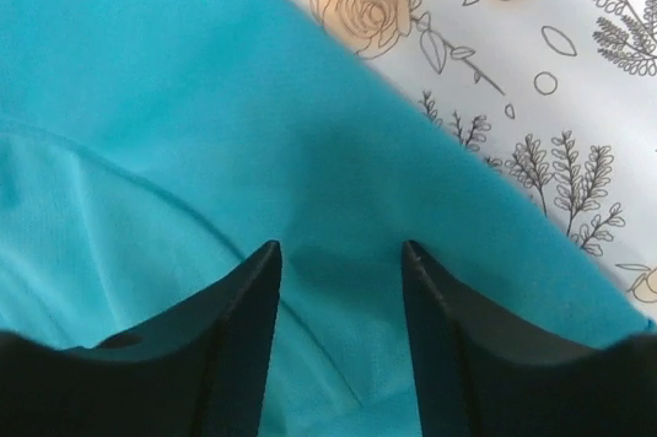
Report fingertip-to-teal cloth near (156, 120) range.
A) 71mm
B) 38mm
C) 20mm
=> A
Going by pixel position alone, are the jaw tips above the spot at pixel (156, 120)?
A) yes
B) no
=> B
